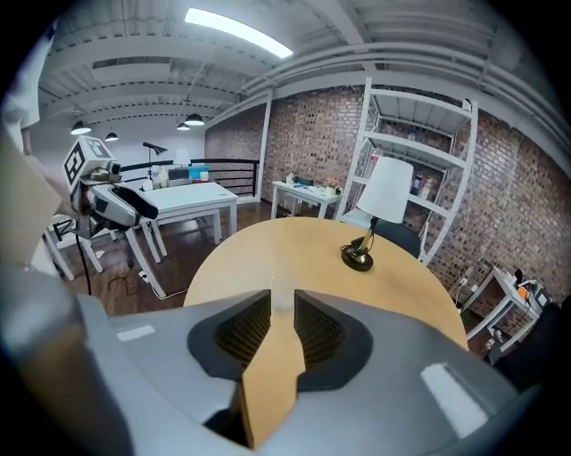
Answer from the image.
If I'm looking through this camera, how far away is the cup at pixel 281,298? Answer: 27.5 centimetres.
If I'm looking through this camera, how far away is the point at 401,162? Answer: 28.4 centimetres.
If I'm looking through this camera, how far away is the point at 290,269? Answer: 42.8 centimetres.
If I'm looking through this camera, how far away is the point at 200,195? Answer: 91.7 centimetres.
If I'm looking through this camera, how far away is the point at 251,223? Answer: 230.8 centimetres.
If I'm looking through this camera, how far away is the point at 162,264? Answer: 114.0 centimetres.
